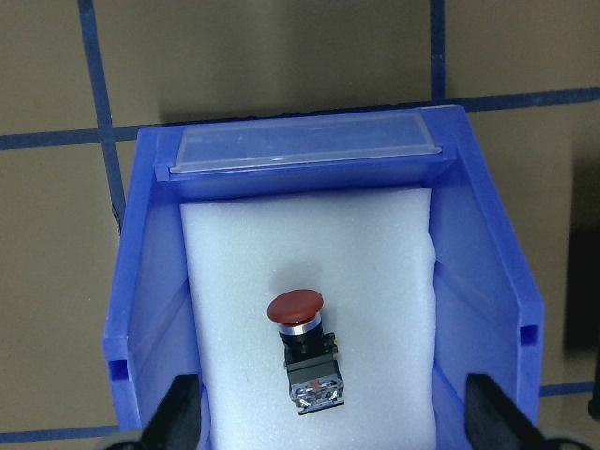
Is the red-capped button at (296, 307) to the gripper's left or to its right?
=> Left.
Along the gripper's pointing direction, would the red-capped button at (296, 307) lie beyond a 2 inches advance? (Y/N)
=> Y.
